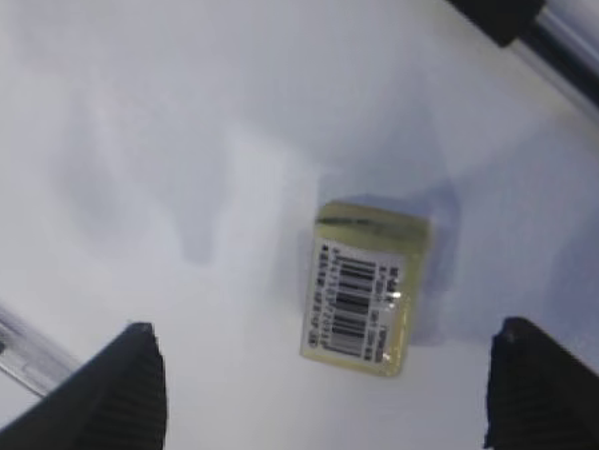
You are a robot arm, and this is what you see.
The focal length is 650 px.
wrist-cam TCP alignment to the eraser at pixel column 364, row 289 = Right: 0.3 inches; up: 0.2 inches
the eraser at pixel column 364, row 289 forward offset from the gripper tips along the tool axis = 0.4 inches
